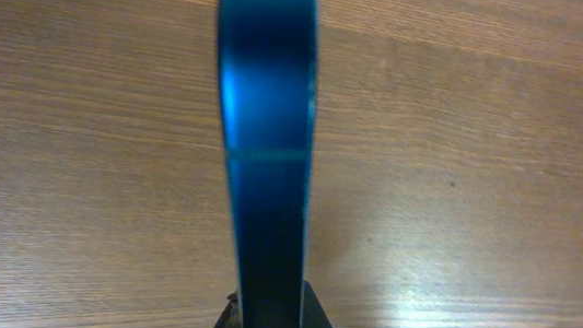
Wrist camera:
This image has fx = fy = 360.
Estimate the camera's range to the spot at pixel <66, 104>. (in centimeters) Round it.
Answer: Approximately 25 cm.
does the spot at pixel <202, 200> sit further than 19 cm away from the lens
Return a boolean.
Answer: true
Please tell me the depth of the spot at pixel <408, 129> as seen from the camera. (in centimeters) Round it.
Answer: Depth: 32 cm.
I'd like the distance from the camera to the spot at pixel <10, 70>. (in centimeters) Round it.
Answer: 24 cm or so.
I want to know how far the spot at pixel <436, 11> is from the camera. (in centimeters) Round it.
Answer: Estimated at 31 cm.
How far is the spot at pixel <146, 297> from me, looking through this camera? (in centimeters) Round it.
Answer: Looks like 28 cm.
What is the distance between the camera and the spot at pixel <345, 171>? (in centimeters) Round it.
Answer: It's about 31 cm away.
